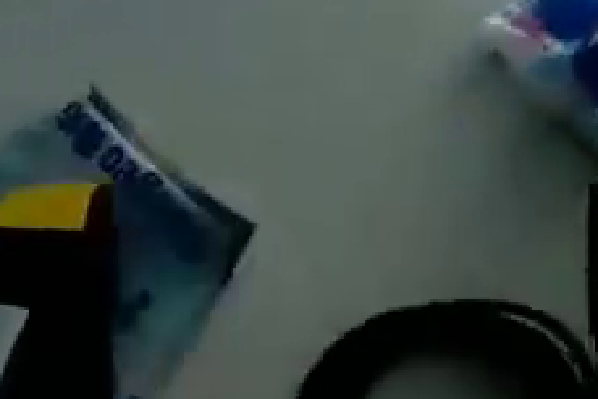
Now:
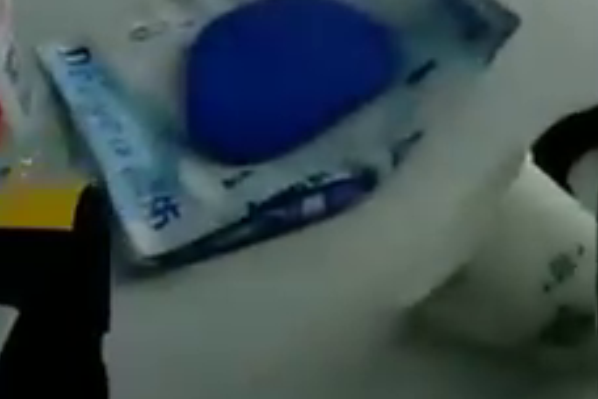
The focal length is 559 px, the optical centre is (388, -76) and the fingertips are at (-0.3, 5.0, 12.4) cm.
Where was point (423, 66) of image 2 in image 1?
[137, 301]
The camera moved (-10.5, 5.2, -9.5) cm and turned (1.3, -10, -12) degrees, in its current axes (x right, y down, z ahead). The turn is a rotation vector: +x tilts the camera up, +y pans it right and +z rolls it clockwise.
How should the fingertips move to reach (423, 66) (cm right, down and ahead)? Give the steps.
Same point in image 1: (137, 301)
Lens distortion: too large to triangulate
Estimated depth ≈ 26.1 cm
Right of the camera ≈ 1.7 cm
Down from the camera ≈ 6.8 cm
Offset = (right, down, depth) - fingertips = (1.7, 6.8, 26.1) - (-0.3, 5.0, 12.4) = (2.0, 1.8, 13.7) cm
Would closing now pinch that exact spot? no
